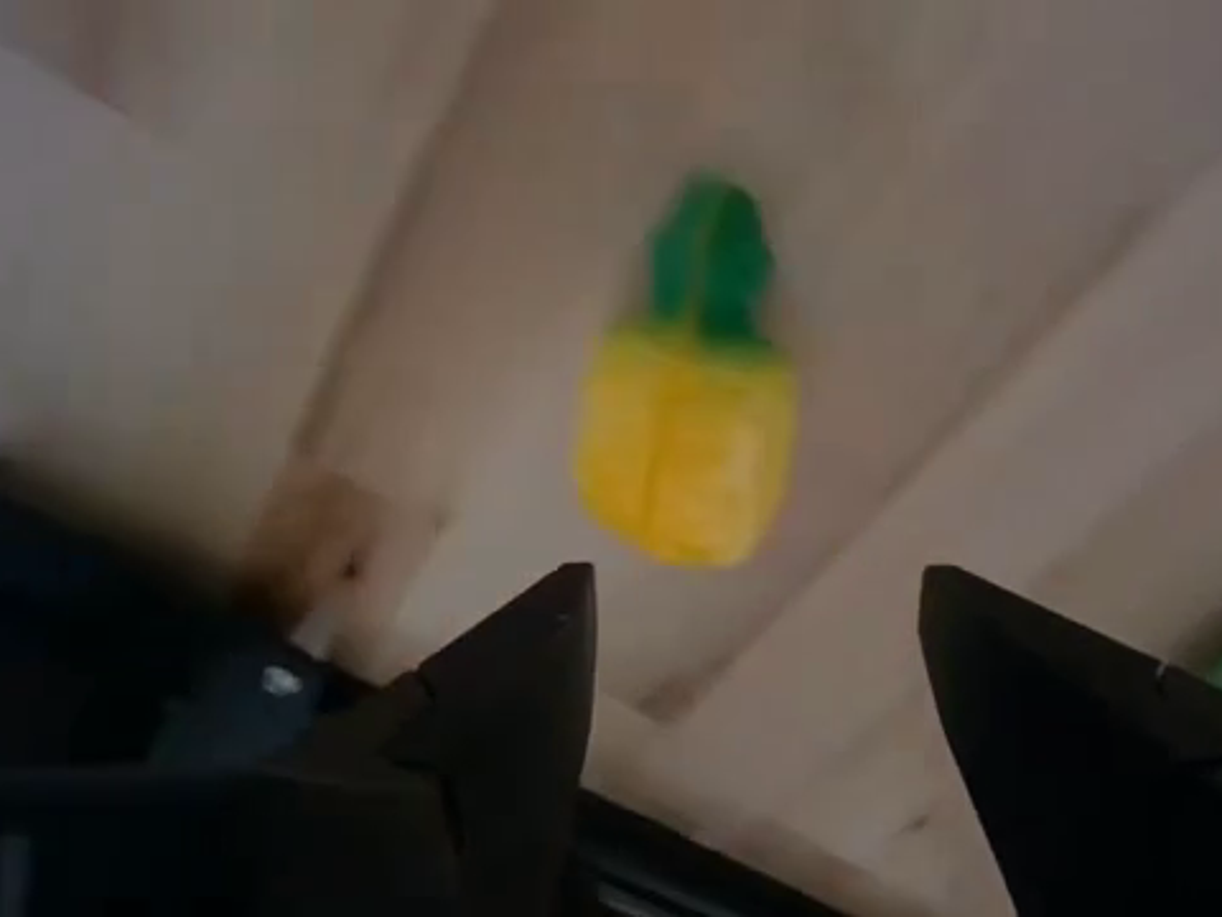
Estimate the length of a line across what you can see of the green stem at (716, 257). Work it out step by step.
Physical size ≈ 2.4 cm
Edges: (653, 257), (770, 257)
Size in the image = 770 - 653 = 117 px
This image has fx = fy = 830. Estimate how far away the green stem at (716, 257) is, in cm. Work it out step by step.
Distance from the camera = focal length * physical size / size in the image = 830 * 2.4 / 117 = 17.0 cm
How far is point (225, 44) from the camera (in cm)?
17.2
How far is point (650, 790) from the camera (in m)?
0.278
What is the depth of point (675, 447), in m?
0.166
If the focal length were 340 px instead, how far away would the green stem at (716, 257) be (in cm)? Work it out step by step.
Distance from the camera = focal length * physical size / size in the image = 340 * 2.4 / 117 = 7.0 cm
